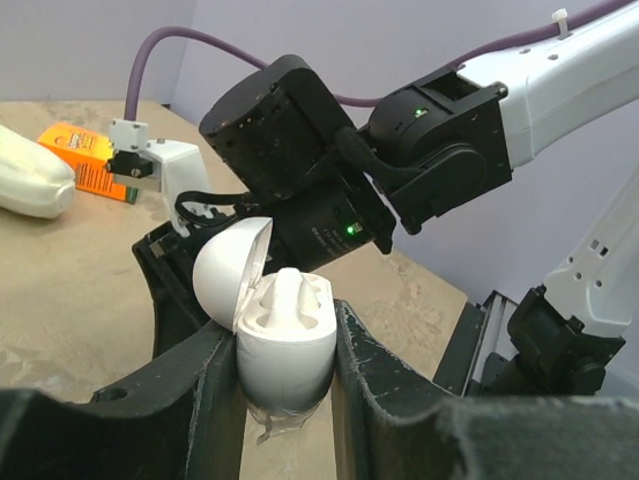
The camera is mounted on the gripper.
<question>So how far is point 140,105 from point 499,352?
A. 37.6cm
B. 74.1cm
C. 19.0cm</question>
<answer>B. 74.1cm</answer>
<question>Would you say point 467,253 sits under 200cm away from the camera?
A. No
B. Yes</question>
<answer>B. Yes</answer>
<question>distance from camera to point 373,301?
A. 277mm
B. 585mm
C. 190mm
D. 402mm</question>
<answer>B. 585mm</answer>
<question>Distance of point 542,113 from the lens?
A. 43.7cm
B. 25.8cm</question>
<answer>B. 25.8cm</answer>
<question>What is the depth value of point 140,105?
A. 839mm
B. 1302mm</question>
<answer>A. 839mm</answer>
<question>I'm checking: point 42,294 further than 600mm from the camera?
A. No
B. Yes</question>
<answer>A. No</answer>
